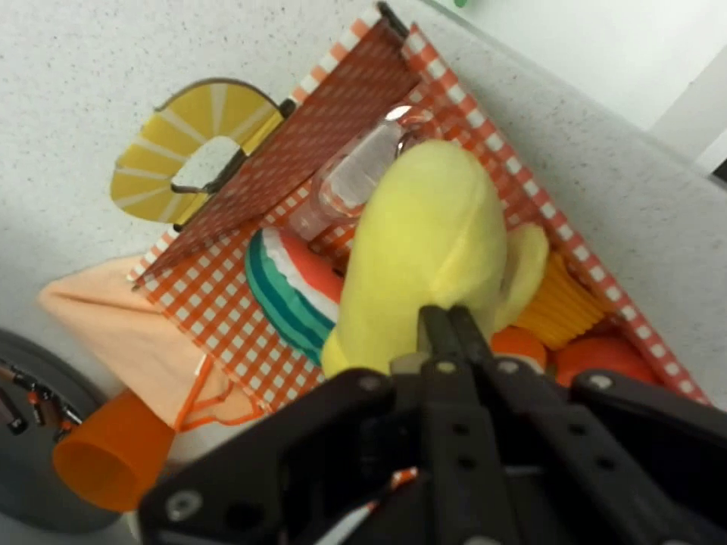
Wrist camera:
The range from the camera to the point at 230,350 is 30 cm.
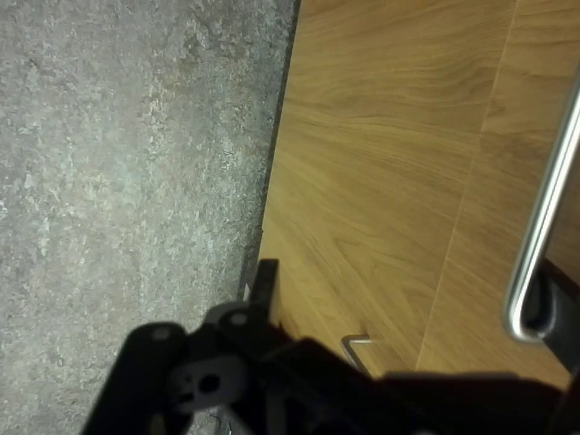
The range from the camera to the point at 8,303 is 88 cm.
